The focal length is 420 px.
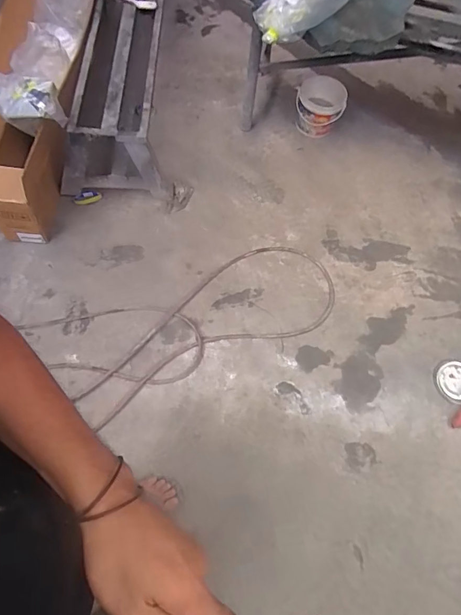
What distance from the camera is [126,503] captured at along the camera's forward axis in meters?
0.333

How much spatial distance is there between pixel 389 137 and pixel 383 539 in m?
1.446

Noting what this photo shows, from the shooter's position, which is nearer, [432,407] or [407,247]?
[432,407]

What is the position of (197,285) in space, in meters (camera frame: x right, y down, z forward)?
(-0.120, -0.085, 1.499)

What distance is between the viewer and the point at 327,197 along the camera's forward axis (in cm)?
159.7

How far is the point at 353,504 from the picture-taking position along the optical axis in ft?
4.169

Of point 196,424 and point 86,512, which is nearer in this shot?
point 86,512

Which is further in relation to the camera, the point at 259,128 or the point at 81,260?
the point at 259,128

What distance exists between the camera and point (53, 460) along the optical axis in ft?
1.073

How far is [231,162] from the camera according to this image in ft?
5.407

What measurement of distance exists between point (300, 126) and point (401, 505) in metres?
1.354

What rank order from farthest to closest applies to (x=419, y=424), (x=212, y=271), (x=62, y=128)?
(x=212, y=271) → (x=419, y=424) → (x=62, y=128)

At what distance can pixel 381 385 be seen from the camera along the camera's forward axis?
139.4 centimetres

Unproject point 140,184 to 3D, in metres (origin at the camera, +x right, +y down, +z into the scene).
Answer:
(-0.334, -0.461, 1.512)

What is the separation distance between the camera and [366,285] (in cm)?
151.2

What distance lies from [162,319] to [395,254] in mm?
887

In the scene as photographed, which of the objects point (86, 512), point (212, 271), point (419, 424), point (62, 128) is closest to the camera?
point (86, 512)

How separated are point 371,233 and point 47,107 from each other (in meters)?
1.162

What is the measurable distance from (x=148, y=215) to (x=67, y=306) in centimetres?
43.8

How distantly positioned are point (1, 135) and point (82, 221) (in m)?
0.367

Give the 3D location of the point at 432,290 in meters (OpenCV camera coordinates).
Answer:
(0.728, -0.067, 1.505)

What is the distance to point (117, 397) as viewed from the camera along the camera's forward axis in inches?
52.25

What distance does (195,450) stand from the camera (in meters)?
1.289
